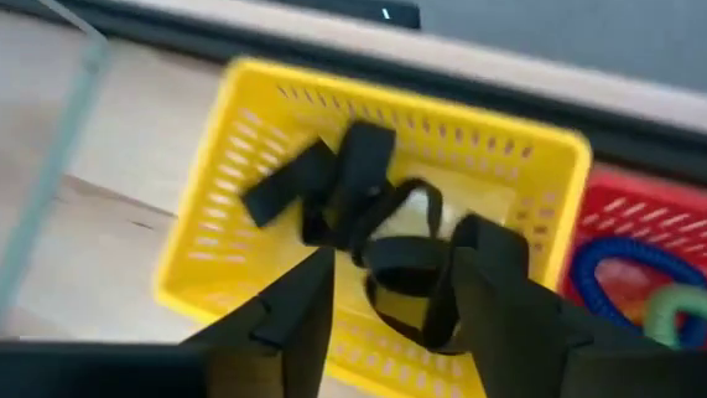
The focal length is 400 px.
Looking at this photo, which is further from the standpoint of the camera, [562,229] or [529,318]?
[562,229]

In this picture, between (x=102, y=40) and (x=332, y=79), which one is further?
(x=102, y=40)

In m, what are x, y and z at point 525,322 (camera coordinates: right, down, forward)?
(0.029, 0.021, 0.068)

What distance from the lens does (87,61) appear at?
0.27 m

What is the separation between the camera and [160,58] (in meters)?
0.26

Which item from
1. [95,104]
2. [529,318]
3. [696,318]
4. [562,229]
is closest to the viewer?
[529,318]

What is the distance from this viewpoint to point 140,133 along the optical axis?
0.822ft

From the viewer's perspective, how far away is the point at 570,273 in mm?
184

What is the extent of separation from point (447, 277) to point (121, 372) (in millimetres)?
136

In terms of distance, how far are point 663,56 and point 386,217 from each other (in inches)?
39.56

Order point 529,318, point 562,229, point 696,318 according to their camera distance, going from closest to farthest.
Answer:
1. point 529,318
2. point 562,229
3. point 696,318

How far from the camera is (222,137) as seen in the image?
180mm

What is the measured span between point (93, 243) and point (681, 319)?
309 mm

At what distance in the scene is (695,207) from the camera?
0.13 metres

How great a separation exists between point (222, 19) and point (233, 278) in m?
0.14

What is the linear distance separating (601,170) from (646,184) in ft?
0.18

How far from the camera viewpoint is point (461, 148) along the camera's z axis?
0.567ft

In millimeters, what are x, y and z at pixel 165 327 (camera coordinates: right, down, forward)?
(-107, 73, 229)

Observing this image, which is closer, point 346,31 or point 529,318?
point 529,318

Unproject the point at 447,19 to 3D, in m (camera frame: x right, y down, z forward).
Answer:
(0.238, -0.454, 1.005)

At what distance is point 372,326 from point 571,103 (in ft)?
0.46

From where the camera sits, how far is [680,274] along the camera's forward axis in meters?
0.17

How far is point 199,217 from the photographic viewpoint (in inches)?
7.15
